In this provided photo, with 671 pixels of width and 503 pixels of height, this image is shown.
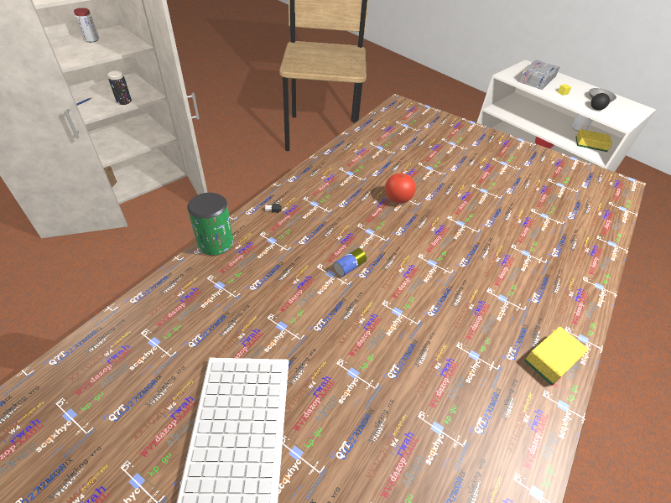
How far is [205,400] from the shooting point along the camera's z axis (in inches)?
24.55

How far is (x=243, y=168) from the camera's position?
2.261m

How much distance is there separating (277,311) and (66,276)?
1363mm

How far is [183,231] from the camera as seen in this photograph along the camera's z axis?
6.248ft

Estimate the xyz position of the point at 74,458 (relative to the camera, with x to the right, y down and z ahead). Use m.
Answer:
(-0.363, 0.288, 0.575)

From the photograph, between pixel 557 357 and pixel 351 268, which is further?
pixel 351 268

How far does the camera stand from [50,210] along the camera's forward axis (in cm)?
173.6

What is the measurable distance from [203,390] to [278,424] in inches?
5.13

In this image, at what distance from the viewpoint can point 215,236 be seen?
80.5 cm

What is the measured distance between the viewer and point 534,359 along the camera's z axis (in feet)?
2.285

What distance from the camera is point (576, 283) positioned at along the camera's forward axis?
0.849 meters

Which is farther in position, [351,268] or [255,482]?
[351,268]

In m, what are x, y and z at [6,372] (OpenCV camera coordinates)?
(-1.117, 0.411, 1.403)

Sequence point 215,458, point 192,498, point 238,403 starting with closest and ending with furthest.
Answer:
point 192,498 → point 215,458 → point 238,403

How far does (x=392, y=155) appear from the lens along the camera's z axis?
1129 mm

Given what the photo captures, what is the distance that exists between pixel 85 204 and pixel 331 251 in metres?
1.397

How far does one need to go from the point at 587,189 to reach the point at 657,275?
3.882 feet
